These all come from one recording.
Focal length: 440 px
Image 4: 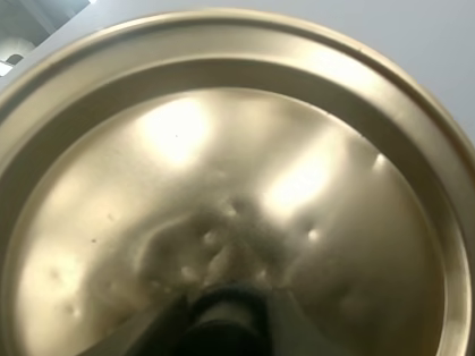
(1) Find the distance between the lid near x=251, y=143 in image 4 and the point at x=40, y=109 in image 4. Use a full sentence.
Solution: The lid near x=251, y=143 in image 4 and the point at x=40, y=109 in image 4 sit about 2.9 inches from each other.
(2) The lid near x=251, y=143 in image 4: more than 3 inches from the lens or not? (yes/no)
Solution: Yes.
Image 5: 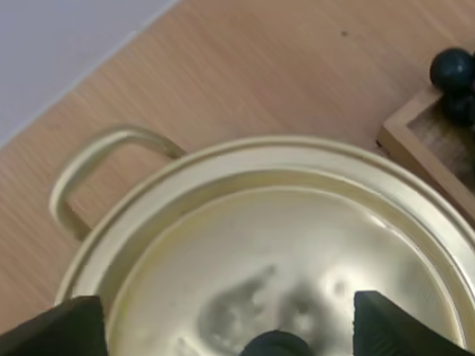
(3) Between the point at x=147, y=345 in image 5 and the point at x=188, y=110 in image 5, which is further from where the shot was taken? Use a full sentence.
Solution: As for the point at x=188, y=110 in image 5 and the point at x=147, y=345 in image 5, the farther away is the point at x=188, y=110 in image 5.
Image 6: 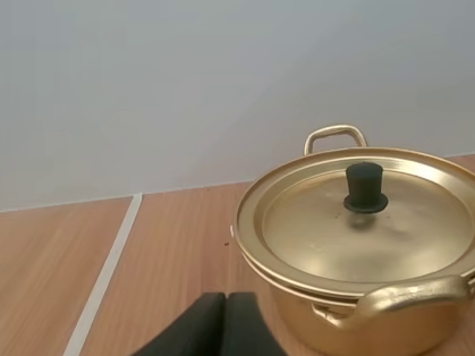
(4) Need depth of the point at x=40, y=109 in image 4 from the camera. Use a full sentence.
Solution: The point at x=40, y=109 in image 4 sits 6.2 inches from the camera.
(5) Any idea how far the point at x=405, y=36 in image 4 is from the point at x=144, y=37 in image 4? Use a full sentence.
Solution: The distance separating the point at x=405, y=36 in image 4 and the point at x=144, y=37 in image 4 is roughly 13.4 inches.
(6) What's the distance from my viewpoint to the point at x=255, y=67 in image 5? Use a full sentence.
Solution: The point at x=255, y=67 in image 5 has a depth from the camera of 10.4 inches.
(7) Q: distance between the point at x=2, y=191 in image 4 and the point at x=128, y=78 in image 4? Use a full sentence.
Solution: The real-world distance between the point at x=2, y=191 in image 4 and the point at x=128, y=78 in image 4 is approximately 2.3 inches.
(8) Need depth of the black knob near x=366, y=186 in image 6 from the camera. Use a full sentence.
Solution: The z-distance from the camera to the black knob near x=366, y=186 in image 6 is 10.4 inches.
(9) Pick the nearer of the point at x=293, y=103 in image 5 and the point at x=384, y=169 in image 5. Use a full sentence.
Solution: Of the two, the point at x=293, y=103 in image 5 and the point at x=384, y=169 in image 5, the one nearest the camera is the point at x=384, y=169 in image 5.
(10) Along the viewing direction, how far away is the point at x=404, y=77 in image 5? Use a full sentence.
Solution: The camera is separated from the point at x=404, y=77 in image 5 by 9.6 inches.
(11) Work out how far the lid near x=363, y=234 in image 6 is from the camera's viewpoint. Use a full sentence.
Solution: Measured from the camera, the lid near x=363, y=234 in image 6 is 10.0 inches away.
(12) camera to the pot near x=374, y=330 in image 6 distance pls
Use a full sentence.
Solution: The pot near x=374, y=330 in image 6 lies at roughly 8.9 inches from the camera.
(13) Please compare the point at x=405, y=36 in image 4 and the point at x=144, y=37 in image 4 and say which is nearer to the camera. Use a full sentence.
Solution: Out of the point at x=405, y=36 in image 4 and the point at x=144, y=37 in image 4, closest to the camera is the point at x=144, y=37 in image 4.
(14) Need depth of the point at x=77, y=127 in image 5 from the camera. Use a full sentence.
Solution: Measured from the camera, the point at x=77, y=127 in image 5 is 10.9 inches away.
